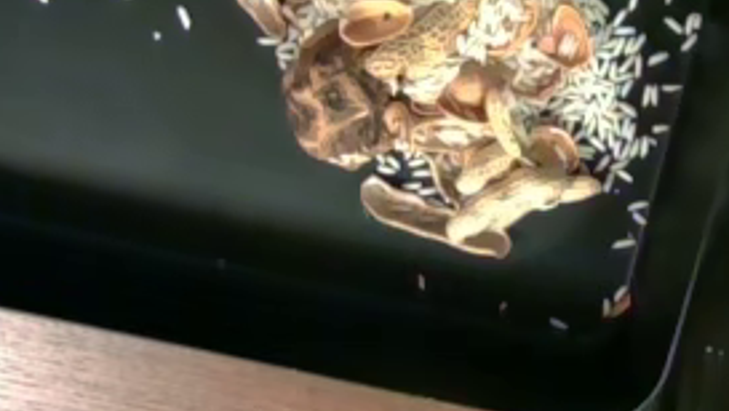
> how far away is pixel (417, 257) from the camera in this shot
28.4 centimetres
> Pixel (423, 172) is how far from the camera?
27.4 centimetres
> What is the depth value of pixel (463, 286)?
28.4 centimetres
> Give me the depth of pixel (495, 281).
28.1 centimetres
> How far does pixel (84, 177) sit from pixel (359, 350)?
10.6 centimetres
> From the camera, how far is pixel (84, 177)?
30.0 centimetres
